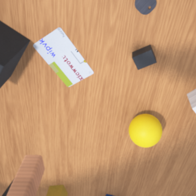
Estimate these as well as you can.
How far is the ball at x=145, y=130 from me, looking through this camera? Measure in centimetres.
36
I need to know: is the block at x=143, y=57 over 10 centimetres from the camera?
yes
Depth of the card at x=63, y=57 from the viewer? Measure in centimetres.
35
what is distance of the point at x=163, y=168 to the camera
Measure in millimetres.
475
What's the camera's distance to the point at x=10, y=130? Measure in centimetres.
46
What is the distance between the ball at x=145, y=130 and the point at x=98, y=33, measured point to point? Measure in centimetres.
16
